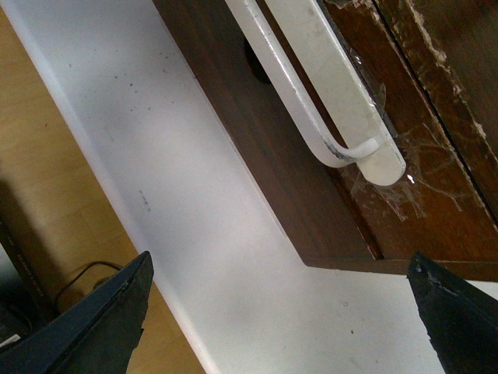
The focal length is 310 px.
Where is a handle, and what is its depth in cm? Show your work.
Position in the image: (345, 97)
Edges: (284, 105), (353, 66)
Apparent size = sqrt((353 - 284)**2 + (105 - 66)**2) = 79 px
True size ~ 4.0 cm
Distance = focal length * true size / apparent size = 310 * 4.0 / 79 = 15.7 cm
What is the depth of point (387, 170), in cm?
17.0
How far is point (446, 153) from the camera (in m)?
0.143
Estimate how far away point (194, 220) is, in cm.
29.4
